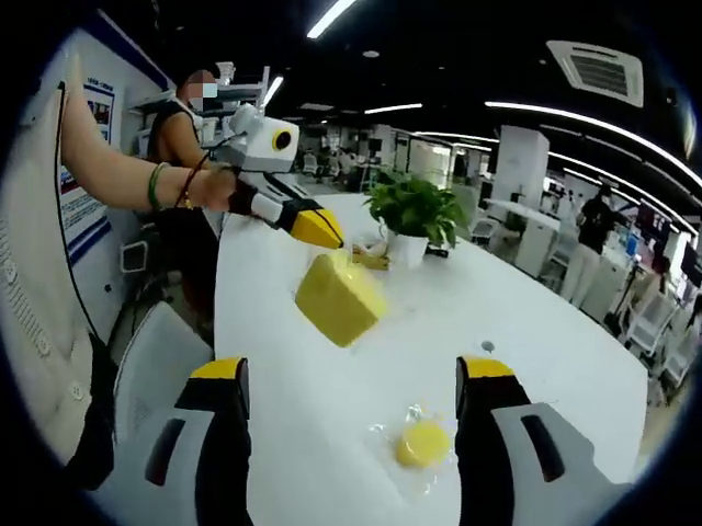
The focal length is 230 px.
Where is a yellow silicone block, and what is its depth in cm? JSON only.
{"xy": [340, 296], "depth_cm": 22.0}
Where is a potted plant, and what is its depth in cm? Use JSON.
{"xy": [420, 213], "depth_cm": 71.2}
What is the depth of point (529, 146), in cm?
367.3
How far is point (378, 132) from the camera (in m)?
5.60
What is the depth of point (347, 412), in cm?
33.8
